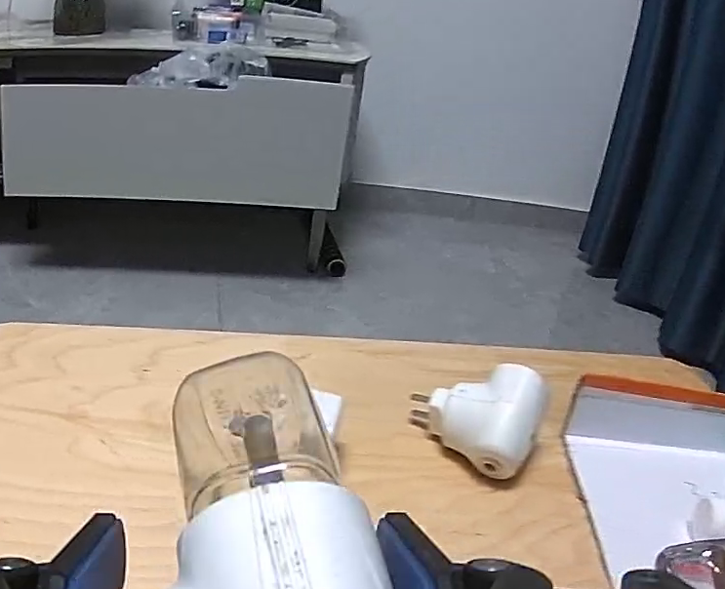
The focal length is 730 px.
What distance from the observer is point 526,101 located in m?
1.667

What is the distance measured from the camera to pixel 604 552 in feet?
1.178

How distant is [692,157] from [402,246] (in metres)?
0.660

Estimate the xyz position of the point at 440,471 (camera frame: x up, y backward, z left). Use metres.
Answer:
(-0.098, -0.400, -0.045)

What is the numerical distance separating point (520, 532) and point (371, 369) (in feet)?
0.526

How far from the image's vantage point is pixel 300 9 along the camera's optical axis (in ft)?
4.577

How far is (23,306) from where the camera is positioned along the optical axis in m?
1.131

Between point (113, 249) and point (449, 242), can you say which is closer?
point (113, 249)

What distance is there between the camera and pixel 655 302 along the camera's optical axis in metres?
1.504

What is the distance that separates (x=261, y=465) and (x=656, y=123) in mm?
1576

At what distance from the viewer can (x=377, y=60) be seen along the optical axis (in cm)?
157.1

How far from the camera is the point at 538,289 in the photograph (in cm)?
154.0

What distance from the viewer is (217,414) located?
0.142 metres

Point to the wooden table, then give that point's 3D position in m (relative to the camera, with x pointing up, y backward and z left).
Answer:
(60, 430), at (-0.073, -0.369, 0.164)

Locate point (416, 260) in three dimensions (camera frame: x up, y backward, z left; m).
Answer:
(0.071, -1.537, -0.114)

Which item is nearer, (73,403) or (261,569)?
(261,569)

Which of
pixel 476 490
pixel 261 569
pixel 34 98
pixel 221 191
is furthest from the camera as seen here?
pixel 221 191

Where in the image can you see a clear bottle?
(265, 547)

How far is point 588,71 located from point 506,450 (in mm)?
1487
